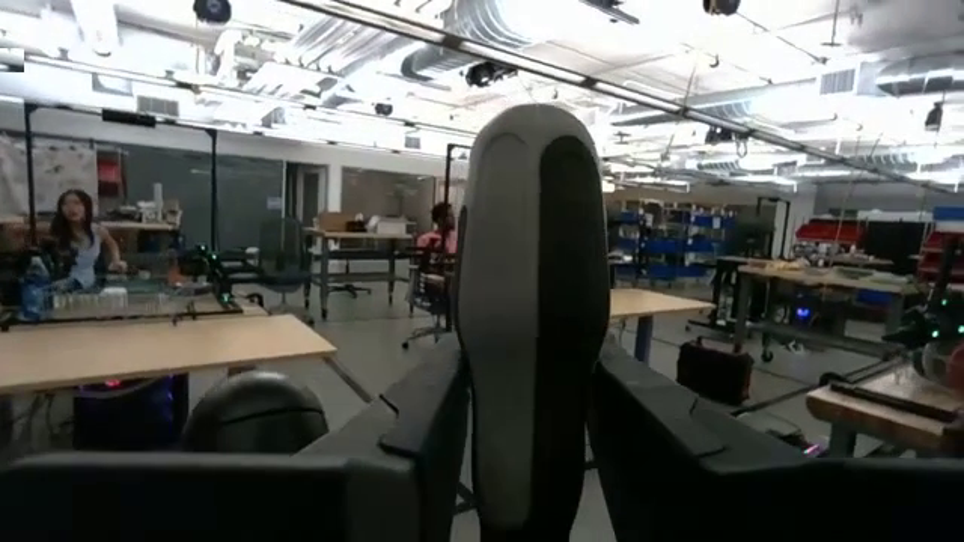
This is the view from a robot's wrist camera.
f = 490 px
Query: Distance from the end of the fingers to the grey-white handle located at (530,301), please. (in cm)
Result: 3.5 cm
